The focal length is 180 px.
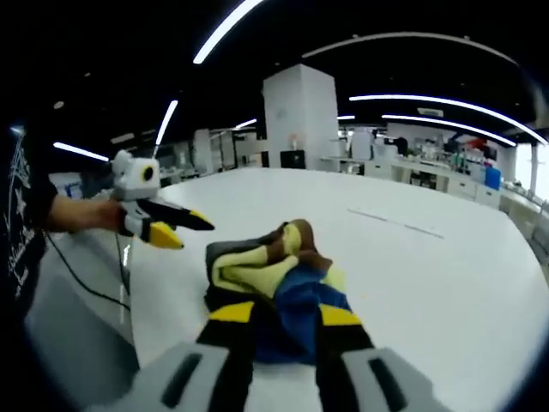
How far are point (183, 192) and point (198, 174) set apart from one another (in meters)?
4.845

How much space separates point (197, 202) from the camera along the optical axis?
0.738 m

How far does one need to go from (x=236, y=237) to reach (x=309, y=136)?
2.810 m

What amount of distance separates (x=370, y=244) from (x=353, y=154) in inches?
94.42

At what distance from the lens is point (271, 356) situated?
0.450 feet

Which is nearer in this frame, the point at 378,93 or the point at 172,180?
the point at 378,93

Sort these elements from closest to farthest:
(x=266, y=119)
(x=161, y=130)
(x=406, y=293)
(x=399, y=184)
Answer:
(x=406, y=293)
(x=399, y=184)
(x=266, y=119)
(x=161, y=130)

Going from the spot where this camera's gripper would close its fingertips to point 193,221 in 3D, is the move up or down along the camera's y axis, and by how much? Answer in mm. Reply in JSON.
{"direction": "up", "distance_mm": 55}

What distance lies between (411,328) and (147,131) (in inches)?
263.01

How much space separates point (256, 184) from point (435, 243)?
83.0 centimetres

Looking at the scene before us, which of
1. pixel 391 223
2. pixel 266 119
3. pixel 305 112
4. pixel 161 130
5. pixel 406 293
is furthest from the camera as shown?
pixel 161 130

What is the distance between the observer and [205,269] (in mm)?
297

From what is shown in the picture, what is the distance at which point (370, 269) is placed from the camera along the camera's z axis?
0.850ft

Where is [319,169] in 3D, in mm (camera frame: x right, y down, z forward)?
(654, -895, 3010)

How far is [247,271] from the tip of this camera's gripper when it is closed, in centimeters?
5.7

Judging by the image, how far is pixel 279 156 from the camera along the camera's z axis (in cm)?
328.5

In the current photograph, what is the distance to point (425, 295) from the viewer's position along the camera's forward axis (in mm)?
182

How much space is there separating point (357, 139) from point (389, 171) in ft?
2.092

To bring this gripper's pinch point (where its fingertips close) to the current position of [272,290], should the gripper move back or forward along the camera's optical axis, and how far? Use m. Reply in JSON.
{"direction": "forward", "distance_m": 0.025}

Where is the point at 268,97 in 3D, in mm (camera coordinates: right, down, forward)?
(-265, -2497, 3019)

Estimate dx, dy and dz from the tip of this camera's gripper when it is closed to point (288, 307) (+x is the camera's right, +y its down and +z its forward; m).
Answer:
(-0.005, 0.022, 0.020)

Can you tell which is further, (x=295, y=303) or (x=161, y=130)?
(x=161, y=130)

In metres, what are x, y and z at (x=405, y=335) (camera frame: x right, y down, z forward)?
(0.140, 0.130, 0.137)

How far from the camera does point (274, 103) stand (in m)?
2.988

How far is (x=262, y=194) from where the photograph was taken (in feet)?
2.420

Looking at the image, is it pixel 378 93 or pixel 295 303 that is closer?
pixel 295 303

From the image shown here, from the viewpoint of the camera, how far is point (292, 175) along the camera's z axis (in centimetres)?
112.2
